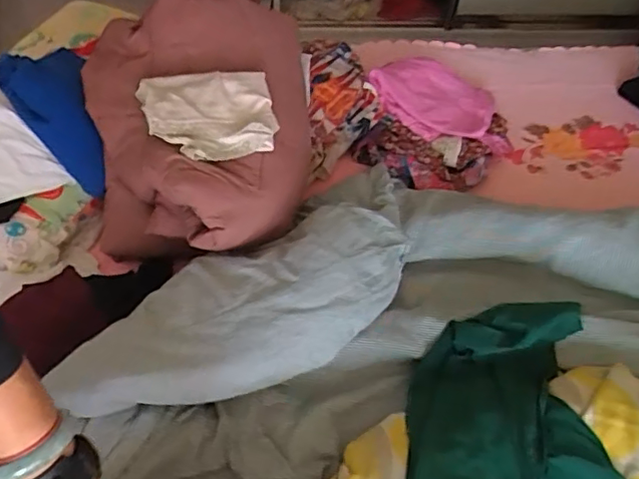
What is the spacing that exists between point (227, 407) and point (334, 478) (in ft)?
0.48

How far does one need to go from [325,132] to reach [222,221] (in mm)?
319

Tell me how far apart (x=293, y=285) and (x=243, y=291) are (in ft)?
0.20

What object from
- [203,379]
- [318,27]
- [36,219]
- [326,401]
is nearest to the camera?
[203,379]

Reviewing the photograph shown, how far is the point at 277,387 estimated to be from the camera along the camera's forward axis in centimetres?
71.1

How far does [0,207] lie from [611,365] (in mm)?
815

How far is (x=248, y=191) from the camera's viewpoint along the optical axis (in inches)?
28.90

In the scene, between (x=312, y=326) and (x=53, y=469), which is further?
(x=312, y=326)

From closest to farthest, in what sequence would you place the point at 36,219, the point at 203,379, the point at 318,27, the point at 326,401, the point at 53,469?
the point at 53,469
the point at 203,379
the point at 326,401
the point at 36,219
the point at 318,27

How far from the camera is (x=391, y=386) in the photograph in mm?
720

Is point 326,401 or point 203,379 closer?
point 203,379

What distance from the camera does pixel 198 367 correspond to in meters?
0.62

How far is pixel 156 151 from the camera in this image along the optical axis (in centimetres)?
73.4

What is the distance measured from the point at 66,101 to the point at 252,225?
13.30 inches

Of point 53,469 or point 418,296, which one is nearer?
point 53,469

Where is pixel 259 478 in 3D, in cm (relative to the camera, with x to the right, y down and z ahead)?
(-6.6, 26.2, 63.6)

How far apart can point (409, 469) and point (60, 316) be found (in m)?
0.46

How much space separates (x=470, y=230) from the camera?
0.84 metres

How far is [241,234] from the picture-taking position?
2.358 ft

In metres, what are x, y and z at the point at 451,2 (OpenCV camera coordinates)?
(0.446, -0.799, 1.958)

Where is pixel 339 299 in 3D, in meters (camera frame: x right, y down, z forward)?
(0.024, 0.070, 0.682)

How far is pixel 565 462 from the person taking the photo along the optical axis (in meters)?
0.61

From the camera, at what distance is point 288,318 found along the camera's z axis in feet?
2.17
